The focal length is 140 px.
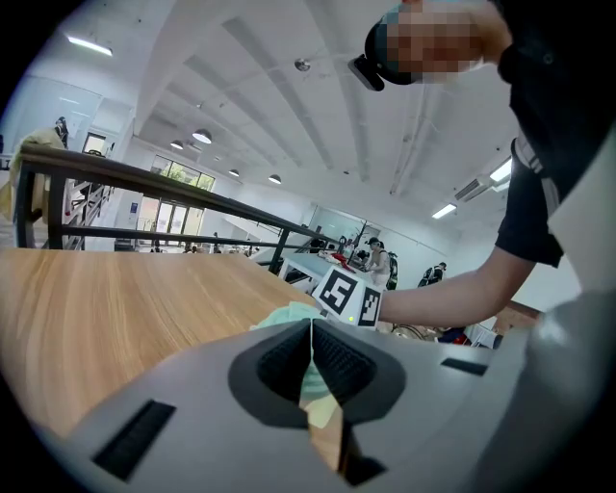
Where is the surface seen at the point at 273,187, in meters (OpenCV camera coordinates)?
(-1.619, -2.854, 6.488)

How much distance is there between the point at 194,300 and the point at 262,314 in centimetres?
18.8

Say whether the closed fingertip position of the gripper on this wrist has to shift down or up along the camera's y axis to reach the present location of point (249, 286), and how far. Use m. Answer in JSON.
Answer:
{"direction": "down", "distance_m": 0.092}

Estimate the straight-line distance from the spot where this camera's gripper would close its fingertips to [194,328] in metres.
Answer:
0.301

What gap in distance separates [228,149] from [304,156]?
362.3 cm

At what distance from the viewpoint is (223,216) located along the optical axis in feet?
24.097

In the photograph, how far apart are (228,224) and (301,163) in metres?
5.123

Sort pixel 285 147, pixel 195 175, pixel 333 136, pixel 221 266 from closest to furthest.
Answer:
1. pixel 221 266
2. pixel 333 136
3. pixel 285 147
4. pixel 195 175

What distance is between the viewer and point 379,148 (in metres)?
3.098

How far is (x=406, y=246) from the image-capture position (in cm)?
465.1

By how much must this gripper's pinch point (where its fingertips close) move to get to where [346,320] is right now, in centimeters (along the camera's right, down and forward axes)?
(4.1, 4.0, 6.1)

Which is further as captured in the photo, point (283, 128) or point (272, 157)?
point (272, 157)

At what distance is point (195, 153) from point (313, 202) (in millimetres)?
5697

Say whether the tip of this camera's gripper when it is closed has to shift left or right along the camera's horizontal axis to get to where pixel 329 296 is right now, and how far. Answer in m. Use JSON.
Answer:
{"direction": "right", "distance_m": 0.024}

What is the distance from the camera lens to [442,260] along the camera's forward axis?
4.104 meters

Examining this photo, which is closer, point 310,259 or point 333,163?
point 310,259

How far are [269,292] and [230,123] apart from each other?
19.907 feet

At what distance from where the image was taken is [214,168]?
5.755 meters

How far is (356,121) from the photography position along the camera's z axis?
8.200 feet

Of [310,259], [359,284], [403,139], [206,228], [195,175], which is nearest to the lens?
[359,284]

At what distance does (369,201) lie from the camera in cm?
510.9

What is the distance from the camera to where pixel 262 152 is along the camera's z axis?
542.6cm

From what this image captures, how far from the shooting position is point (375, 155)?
3448 millimetres

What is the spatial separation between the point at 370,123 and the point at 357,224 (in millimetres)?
3541

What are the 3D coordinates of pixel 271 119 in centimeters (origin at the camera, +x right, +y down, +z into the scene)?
(-109.0, -386.2, 348.0)

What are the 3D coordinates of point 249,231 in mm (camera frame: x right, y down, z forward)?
(-3012, -815, 7175)

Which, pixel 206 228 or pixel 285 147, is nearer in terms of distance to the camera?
pixel 285 147
